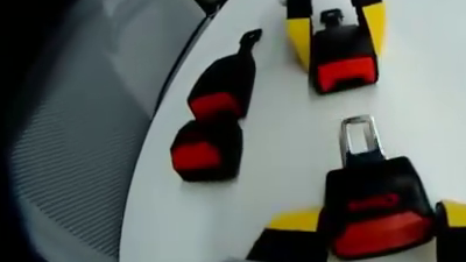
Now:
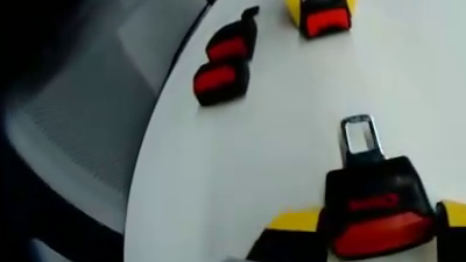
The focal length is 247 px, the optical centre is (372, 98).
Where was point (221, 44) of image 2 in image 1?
[207, 97]
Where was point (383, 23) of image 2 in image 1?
[419, 72]
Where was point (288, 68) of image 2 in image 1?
[293, 137]
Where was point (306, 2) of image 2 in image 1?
[319, 36]
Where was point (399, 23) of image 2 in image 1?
[438, 73]
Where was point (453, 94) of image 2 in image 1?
out of view
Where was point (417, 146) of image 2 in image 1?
out of view
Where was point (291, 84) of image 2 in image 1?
[298, 166]
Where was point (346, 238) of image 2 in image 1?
on the gripper
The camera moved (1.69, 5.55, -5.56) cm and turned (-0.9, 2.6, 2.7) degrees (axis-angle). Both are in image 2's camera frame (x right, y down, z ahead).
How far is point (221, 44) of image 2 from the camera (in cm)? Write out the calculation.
Match in image 1: (207, 97)
Lens distortion: too large to triangulate
Estimated depth ≈ 20.7 cm
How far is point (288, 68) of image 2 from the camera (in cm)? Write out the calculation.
Match in image 1: (293, 137)
Lens distortion: small
Corrected for the turn = (293, 137) rotated by (0.9, -2.6, -2.7) degrees = (283, 138)
Parallax in y = 138 − 68 = 70 px
Pixels from centre = 138 − 98 = 40 px
Depth = (focal length × move down − pixels from centre × move ahead) ÷ parallax = (247 × 5.55 − 40 × (-5.56)) ÷ 70 = (1370.85 − (-222.4)) ÷ 70 = 1593.25 ÷ 70 = 22.8 cm
